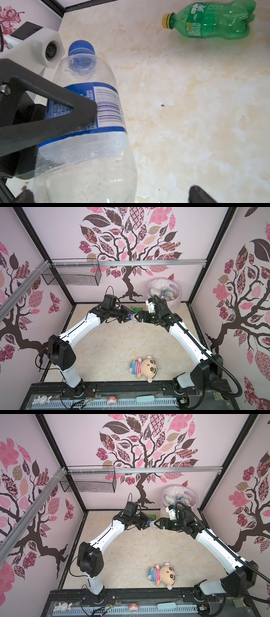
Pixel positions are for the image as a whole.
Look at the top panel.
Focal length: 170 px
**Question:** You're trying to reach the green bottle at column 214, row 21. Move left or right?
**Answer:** Right

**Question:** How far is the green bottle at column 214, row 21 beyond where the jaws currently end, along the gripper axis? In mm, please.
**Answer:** Roughly 272 millimeters

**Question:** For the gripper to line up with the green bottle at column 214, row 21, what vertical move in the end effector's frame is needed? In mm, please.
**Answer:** 67 millimeters up

